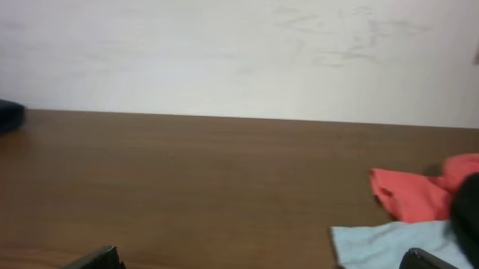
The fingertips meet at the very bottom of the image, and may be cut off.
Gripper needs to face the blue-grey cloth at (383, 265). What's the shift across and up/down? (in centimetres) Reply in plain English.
Aligning the claw with the blue-grey cloth at (383, 265) in the gripper's frame takes 12.0 cm right and 15.2 cm down.
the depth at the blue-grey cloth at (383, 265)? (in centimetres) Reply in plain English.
The range from the camera to the blue-grey cloth at (383, 265) is 29.3 cm.
